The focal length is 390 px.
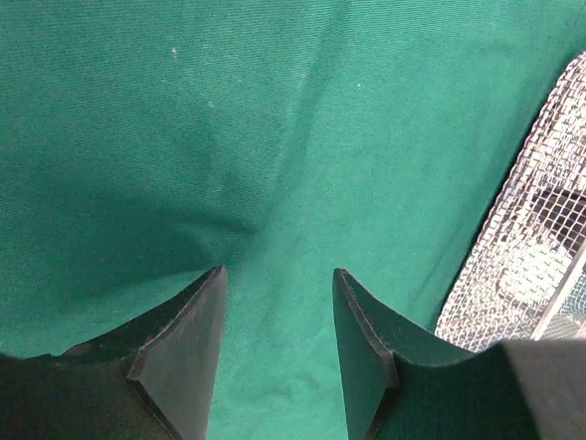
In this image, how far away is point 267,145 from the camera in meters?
0.146

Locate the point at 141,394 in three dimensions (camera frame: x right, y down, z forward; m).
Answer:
(-0.027, 0.031, 0.069)

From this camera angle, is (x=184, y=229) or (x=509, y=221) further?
(x=509, y=221)

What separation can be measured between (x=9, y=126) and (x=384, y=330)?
0.346 ft

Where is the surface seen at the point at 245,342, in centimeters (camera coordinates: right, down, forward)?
(-2.3, 5.9, 18.6)

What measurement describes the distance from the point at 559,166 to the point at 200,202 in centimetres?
21.5

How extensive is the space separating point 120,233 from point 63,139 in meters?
0.034

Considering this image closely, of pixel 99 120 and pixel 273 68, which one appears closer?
pixel 99 120

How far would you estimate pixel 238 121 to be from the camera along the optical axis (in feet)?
0.443

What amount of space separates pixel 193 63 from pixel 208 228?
0.190 ft

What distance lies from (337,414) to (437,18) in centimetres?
25.3

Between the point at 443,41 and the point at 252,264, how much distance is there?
13.1cm

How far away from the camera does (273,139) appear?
0.146 meters

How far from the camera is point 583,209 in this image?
0.221 meters

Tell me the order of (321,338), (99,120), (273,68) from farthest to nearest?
(321,338) → (273,68) → (99,120)

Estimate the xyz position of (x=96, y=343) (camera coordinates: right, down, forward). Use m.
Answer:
(-0.040, 0.025, 0.079)

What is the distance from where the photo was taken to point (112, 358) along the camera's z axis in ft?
0.216

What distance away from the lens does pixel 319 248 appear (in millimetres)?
187

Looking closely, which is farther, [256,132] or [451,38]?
[451,38]

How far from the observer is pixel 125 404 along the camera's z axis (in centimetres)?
6.3

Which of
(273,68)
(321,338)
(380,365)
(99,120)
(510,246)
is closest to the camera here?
(380,365)

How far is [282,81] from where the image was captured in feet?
0.453

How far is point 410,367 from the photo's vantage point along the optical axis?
5.1cm
